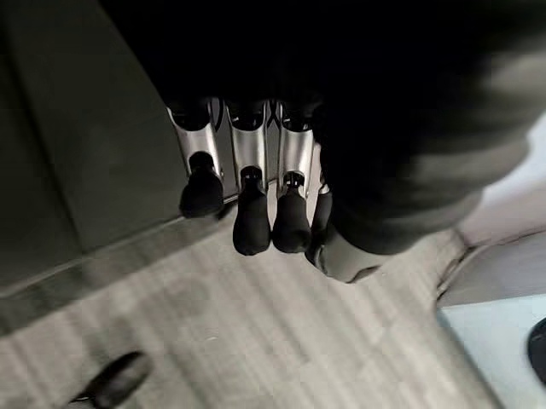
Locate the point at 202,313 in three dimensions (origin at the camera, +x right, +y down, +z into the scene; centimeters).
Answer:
(-18.5, 22.5, 64.2)

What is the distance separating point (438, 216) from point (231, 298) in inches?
26.36

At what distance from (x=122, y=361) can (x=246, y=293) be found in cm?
29.9

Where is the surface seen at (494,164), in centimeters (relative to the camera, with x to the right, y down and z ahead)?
(4.6, -1.2, 5.7)

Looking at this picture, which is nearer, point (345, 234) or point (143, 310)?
point (345, 234)

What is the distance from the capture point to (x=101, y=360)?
52.1cm

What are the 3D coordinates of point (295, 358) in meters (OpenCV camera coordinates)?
(0.042, 0.369, 0.709)

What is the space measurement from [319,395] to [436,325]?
1.933 ft

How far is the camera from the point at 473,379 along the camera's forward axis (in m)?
1.00

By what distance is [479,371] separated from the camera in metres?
1.02

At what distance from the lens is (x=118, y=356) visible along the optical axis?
1.760 ft

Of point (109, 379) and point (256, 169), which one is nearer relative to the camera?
point (256, 169)

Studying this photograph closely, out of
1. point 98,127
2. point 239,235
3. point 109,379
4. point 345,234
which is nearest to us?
point 345,234

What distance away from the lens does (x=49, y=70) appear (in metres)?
0.14

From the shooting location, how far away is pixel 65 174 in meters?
0.22

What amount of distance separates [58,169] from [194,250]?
501 millimetres

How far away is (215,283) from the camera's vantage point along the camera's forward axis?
68.4 cm

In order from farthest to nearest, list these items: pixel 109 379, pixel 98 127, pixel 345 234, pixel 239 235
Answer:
pixel 109 379, pixel 98 127, pixel 239 235, pixel 345 234

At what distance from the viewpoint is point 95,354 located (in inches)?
20.51

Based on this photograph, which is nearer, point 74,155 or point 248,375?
point 74,155

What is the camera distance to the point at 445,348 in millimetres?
994

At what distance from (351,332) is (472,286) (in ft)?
1.81

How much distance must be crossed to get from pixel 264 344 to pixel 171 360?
0.22 metres
